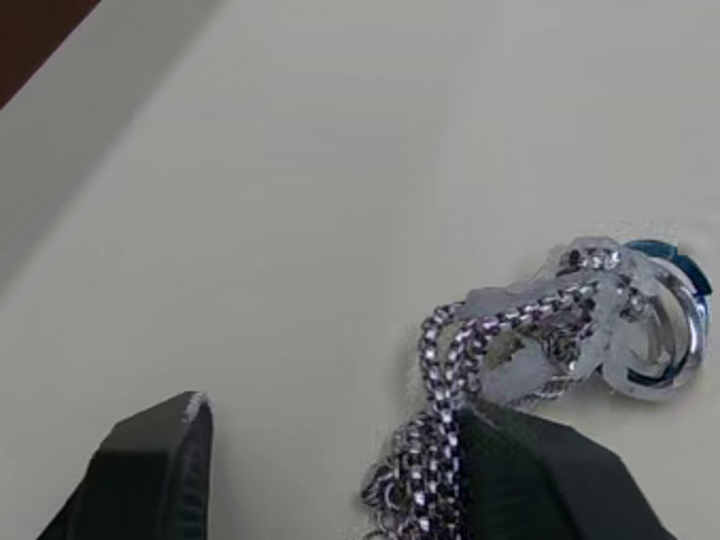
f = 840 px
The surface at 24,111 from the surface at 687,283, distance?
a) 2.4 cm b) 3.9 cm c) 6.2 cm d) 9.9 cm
d)
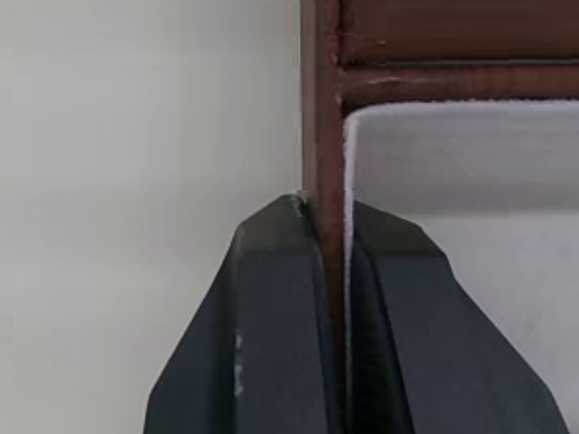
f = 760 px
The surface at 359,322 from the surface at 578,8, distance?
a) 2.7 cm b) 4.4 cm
b)
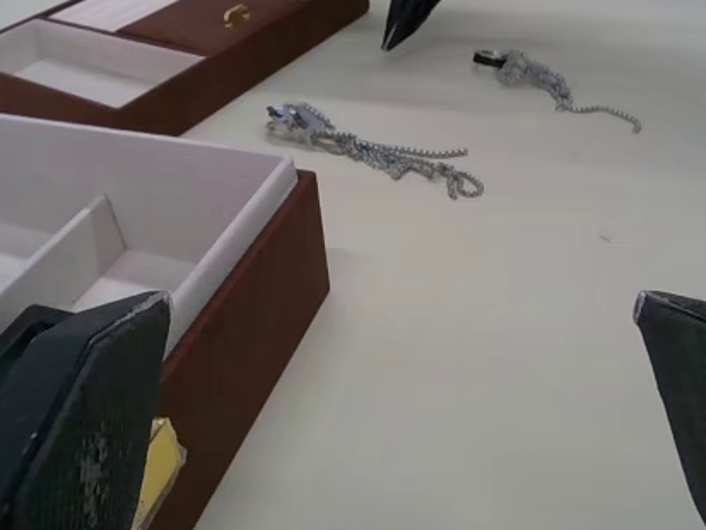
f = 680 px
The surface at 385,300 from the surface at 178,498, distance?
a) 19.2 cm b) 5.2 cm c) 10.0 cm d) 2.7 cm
c)
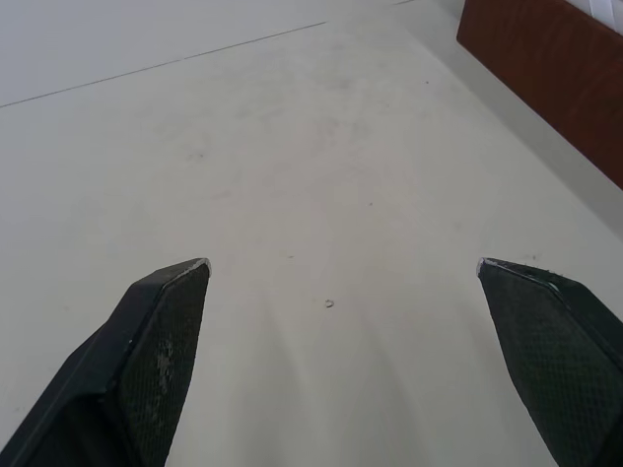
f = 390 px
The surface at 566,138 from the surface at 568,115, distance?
1.2 cm.
